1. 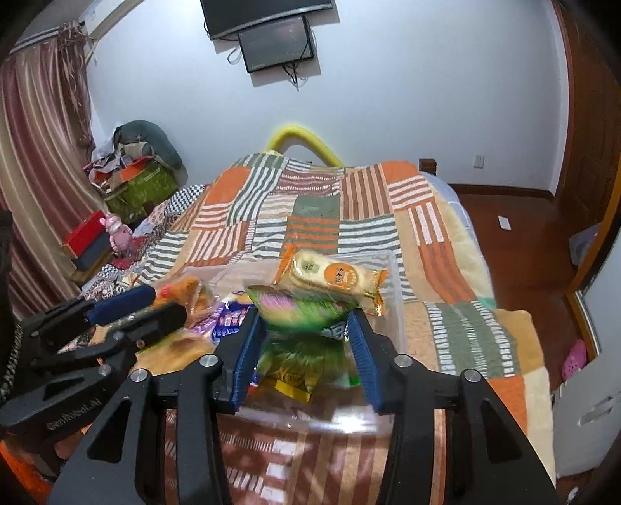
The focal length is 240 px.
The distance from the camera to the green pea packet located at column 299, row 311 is 0.11 meters.
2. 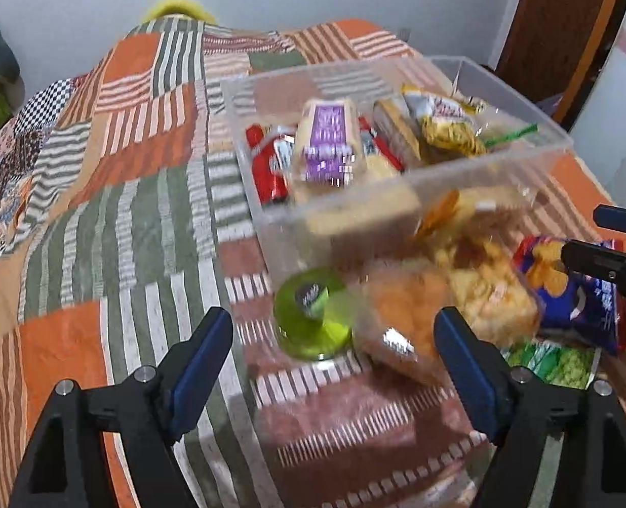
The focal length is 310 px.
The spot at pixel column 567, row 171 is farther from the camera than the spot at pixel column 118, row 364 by 0.08 meters.
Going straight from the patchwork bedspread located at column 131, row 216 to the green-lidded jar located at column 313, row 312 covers 0.19 meters.
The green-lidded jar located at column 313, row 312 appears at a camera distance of 0.15 meters.
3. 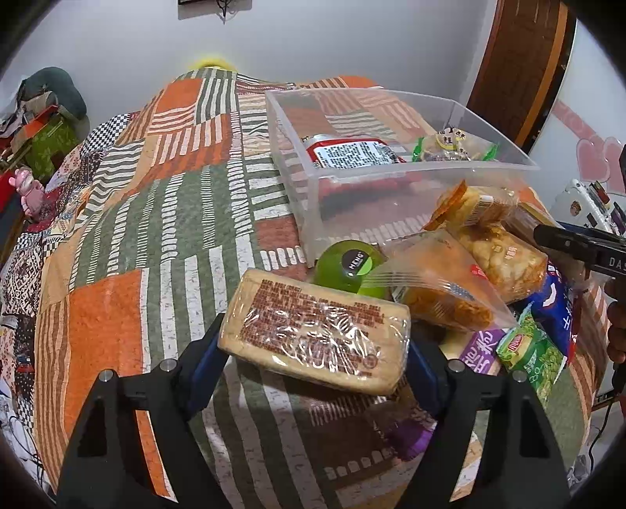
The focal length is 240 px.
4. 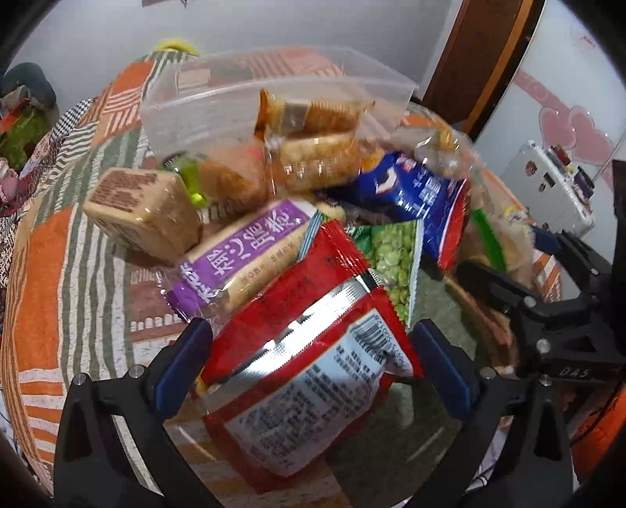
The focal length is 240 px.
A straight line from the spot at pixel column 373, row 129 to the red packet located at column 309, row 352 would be 0.24 meters long.
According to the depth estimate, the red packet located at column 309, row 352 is 0.08 meters from the camera.
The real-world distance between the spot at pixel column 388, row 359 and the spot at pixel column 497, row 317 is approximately 0.10 meters.
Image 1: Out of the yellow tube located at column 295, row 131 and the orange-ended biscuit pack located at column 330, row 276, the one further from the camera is the yellow tube.
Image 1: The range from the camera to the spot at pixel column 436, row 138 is 1.21 meters.
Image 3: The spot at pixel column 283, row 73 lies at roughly 1.18 meters from the camera.
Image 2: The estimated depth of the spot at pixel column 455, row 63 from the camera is 0.25 meters.
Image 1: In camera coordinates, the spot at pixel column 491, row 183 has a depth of 1.30 meters.
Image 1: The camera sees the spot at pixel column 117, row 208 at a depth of 1.33 meters.
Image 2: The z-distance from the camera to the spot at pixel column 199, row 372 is 0.08 meters.
